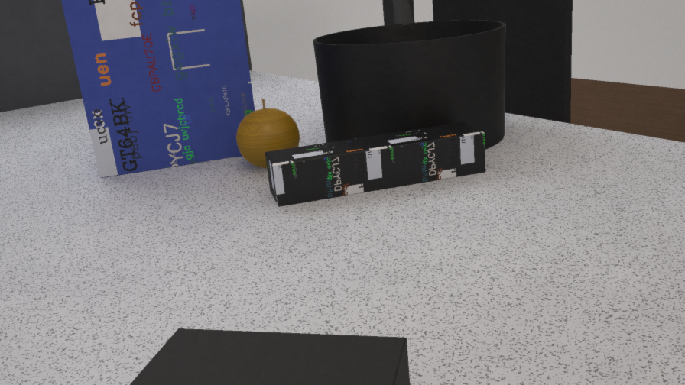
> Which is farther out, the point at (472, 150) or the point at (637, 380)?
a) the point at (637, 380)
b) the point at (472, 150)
b) the point at (472, 150)
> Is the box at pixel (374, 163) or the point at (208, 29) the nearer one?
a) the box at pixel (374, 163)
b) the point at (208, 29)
a) the box at pixel (374, 163)
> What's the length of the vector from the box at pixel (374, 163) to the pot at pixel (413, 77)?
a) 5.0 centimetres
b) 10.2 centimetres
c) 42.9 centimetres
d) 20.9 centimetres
b) 10.2 centimetres
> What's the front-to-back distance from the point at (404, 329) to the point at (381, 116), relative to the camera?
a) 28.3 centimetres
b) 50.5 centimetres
a) 28.3 centimetres
